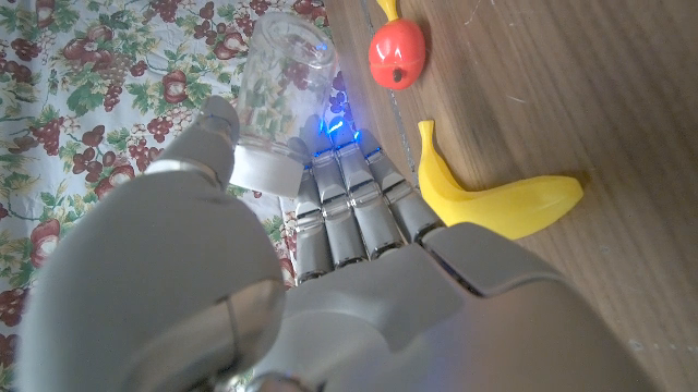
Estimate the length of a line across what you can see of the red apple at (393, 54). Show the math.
Actual size ~ 5.5 cm
Edges: (369, 54), (425, 54)
Size in pixels = 425 - 369 = 56 px
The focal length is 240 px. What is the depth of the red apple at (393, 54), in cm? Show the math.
Depth = focal length * actual size / size in pixels = 240 * 5.5 / 56 = 23.6 cm
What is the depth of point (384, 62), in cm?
23.9
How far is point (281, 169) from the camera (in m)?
0.125
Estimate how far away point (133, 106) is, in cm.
59.5
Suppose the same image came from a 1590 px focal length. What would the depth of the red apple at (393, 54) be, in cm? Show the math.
Depth = focal length * actual size / size in pixels = 1590 * 5.5 / 56 = 156.2 cm
